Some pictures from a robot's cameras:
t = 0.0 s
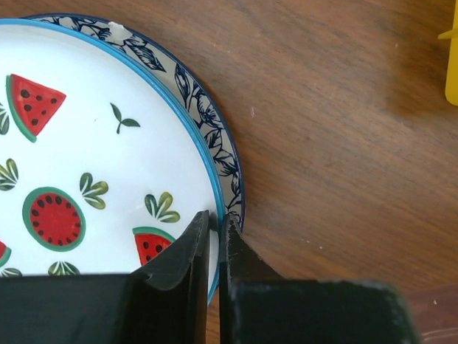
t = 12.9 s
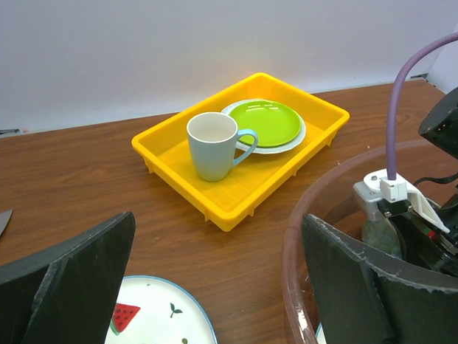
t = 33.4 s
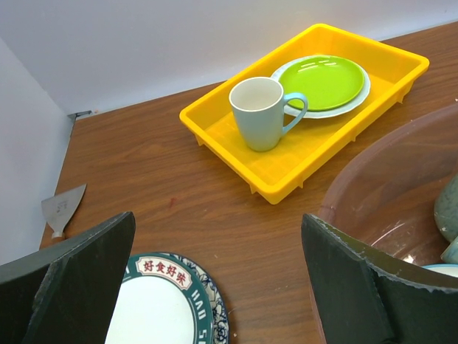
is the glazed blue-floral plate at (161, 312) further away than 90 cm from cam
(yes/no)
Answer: no
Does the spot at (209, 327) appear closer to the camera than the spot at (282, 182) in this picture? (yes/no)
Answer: yes
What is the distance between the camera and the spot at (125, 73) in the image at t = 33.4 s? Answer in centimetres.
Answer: about 64.2 cm
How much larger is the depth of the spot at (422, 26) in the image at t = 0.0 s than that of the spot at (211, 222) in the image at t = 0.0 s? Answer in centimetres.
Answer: about 3.2 cm
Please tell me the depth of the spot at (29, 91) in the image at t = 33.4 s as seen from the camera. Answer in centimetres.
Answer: about 59.4 cm
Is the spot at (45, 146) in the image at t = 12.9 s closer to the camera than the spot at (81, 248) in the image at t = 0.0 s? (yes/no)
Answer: no
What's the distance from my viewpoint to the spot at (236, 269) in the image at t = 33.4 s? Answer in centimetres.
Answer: about 39.0 cm
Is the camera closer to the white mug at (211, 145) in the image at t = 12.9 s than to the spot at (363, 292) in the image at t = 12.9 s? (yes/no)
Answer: no
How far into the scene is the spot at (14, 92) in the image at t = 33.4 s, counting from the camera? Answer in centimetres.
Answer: about 55.2 cm
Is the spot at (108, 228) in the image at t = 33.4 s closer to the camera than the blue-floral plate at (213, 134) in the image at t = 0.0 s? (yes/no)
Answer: yes
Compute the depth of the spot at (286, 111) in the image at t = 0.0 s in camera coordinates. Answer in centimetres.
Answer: about 18.1 cm
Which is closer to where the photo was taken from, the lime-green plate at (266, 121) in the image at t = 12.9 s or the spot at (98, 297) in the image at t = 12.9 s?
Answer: the spot at (98, 297) in the image at t = 12.9 s
